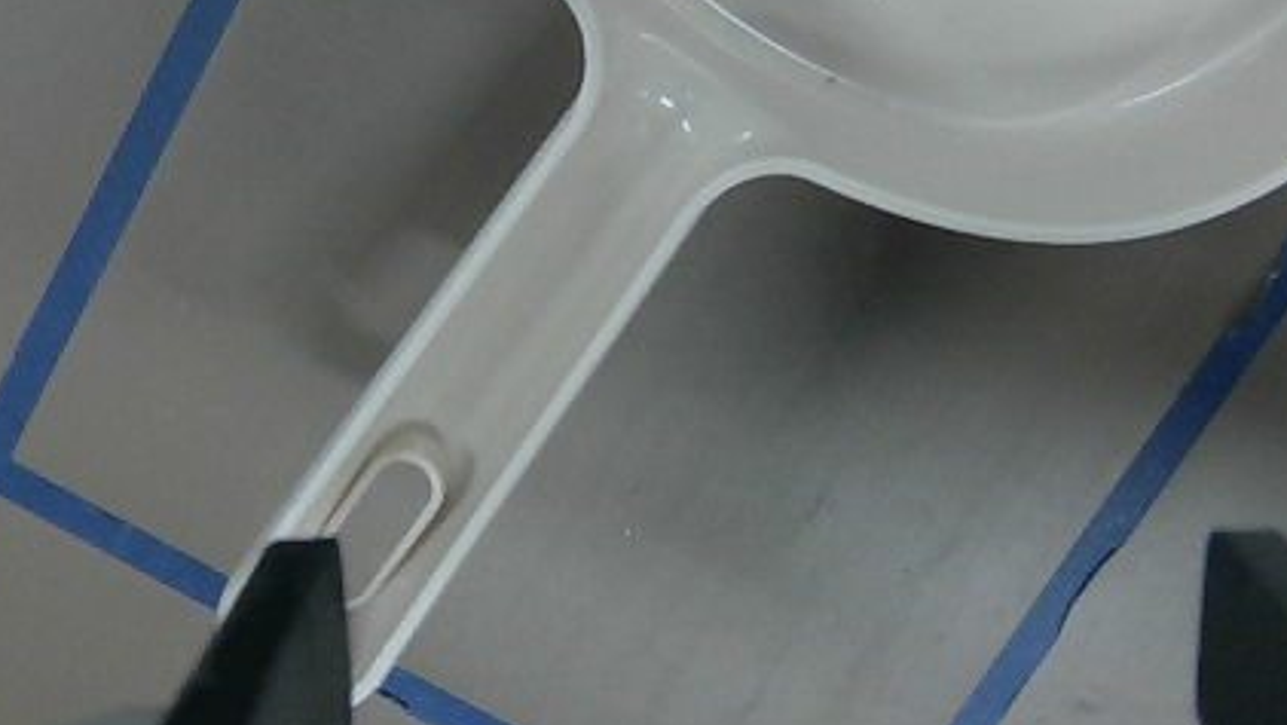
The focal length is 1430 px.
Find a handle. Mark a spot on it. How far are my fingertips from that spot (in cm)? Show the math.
Where the fingertips would meet: pixel (772, 549), depth: about 15.9 cm
Handle: pixel (527, 313), depth: about 25.2 cm
Ahead = object depth - fingertip depth = 25.2 - 15.9 = 9.3 cm
Right of the fingertips: about -3.7 cm
Down from the fingertips: about -1.9 cm
Total distance = sqrt(ahead^2 + right^2 + down^2) = sqrt(9.3^2 + (-3.7)^2 + (-1.9)^2) = 10.2 cm
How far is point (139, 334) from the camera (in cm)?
33.2
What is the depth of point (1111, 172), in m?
0.30
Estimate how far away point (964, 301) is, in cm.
32.5
